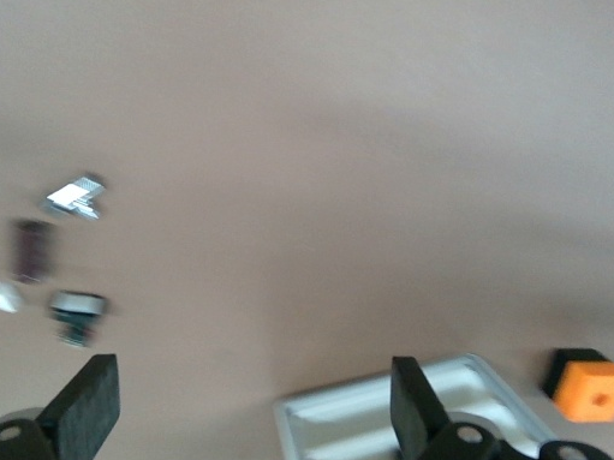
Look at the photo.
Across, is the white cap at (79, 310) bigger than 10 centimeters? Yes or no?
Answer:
no
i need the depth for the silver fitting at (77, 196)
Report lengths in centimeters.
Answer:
47.4 centimeters from the camera.
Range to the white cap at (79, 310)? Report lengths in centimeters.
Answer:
Estimated at 50.1 centimeters.
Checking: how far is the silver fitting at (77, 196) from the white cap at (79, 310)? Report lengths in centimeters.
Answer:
Best guess: 12.6 centimeters.
